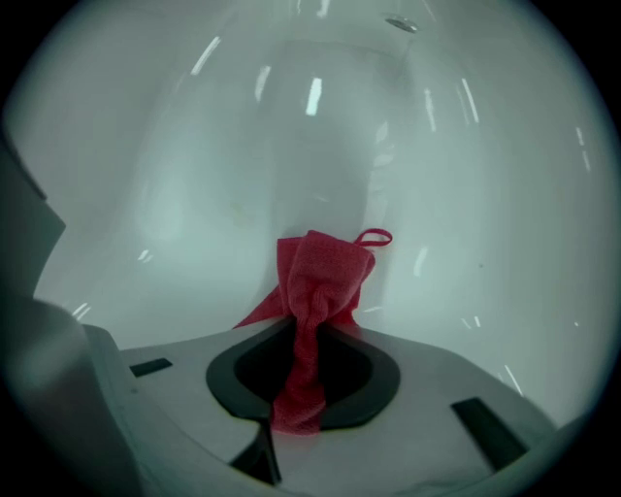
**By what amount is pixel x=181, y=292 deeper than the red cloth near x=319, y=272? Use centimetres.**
2.6 cm

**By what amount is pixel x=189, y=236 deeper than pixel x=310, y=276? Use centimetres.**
2.4 cm

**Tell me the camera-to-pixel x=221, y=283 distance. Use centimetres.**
13.3 cm

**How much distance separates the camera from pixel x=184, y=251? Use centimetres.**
12.9 cm

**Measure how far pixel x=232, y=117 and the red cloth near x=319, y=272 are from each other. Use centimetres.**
17.4 cm

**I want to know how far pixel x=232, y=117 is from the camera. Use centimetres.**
11.2 cm

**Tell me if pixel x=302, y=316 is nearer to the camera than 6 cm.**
no

